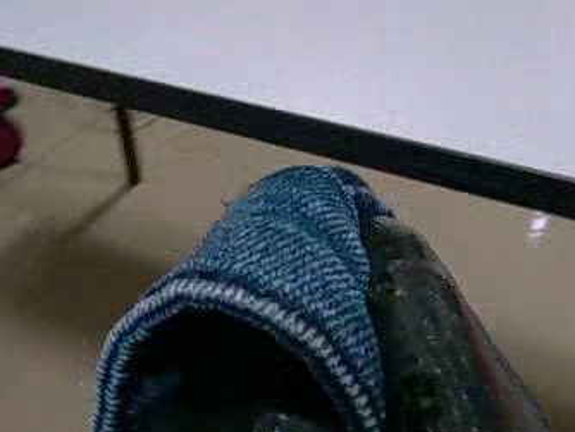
the depth at the point at (321,150)? [mm] Answer in JSON. -> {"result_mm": 274}
the depth at the point at (78,50)? [mm] Answer in JSON. -> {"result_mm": 310}
the depth at the dark blue knitted garment at (243,314)? [mm] Answer in JSON. -> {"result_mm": 58}
the depth at the point at (179,376)? [mm] Answer in JSON. -> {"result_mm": 63}
the depth at the point at (123,0)? [mm] Answer in JSON. -> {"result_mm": 348}
the depth at the point at (352,329)? [mm] Answer in JSON. -> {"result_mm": 62}
